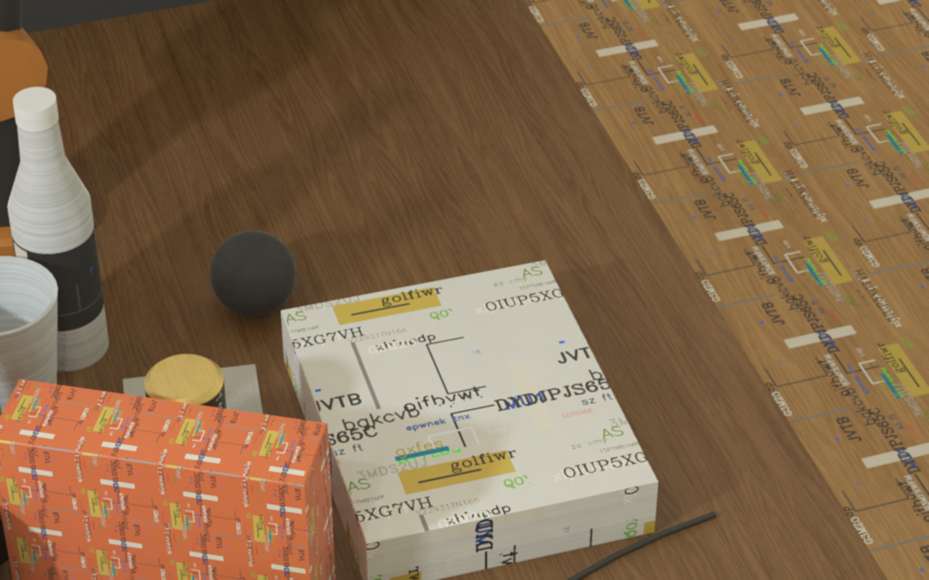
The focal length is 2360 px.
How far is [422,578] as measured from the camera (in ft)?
5.31

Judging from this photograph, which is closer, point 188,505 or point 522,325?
point 188,505

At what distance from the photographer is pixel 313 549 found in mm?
1532

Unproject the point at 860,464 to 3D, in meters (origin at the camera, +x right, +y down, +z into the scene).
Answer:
(0.492, 0.217, 2.936)

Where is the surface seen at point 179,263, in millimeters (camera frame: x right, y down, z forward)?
(-227, -21, 1887)

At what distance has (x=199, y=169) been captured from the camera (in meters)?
1.98

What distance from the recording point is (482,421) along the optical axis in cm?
167.2

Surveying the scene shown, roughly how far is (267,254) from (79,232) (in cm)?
15.4

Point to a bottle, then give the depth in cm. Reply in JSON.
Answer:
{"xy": [57, 229], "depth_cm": 170.2}

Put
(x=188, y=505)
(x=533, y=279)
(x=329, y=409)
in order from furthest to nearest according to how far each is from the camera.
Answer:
(x=533, y=279) > (x=329, y=409) > (x=188, y=505)

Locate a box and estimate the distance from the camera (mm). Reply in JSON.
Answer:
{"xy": [467, 425], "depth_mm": 1669}

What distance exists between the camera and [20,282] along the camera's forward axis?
172.0cm

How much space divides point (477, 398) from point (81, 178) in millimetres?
465

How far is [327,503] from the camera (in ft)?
5.12

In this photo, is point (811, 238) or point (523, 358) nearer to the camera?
point (523, 358)

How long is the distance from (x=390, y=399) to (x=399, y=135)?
39.0cm

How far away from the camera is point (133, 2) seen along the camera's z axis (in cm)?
215.2

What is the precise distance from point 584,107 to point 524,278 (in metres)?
0.30

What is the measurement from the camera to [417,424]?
1.67 meters
